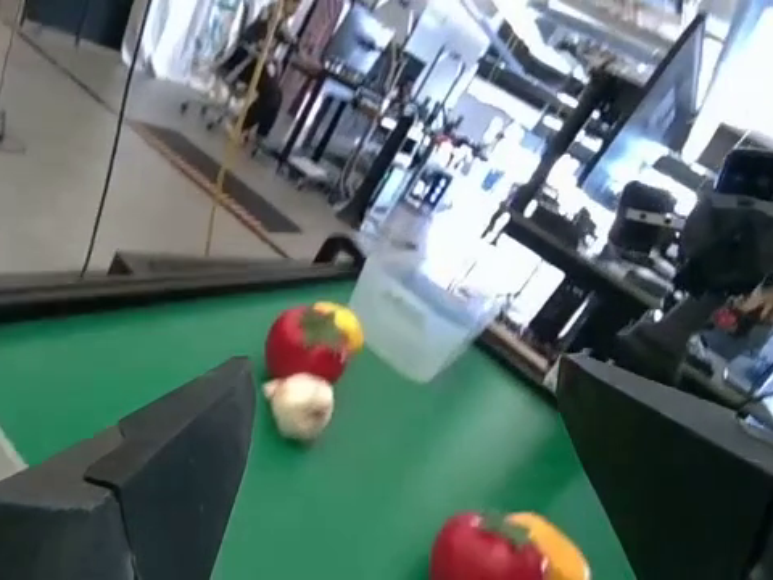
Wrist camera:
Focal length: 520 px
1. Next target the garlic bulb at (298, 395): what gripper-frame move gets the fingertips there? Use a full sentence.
To bring the fingertips to the garlic bulb at (298, 395), the gripper must move 2.0 in left, 5.4 in down and 9.0 in forward.
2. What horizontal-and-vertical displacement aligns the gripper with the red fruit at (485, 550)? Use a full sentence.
The sideways and vertical offset from the gripper's axis to the red fruit at (485, 550) is 2.5 in right and 7.3 in down.
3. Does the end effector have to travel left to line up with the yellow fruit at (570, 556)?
No.
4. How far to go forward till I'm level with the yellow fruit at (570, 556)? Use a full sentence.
The yellow fruit at (570, 556) lies ahead of the gripper tips, along the gripper axis, by 6.9 in.
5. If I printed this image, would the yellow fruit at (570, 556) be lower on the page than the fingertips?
Yes.
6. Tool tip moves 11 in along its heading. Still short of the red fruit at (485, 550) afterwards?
No.
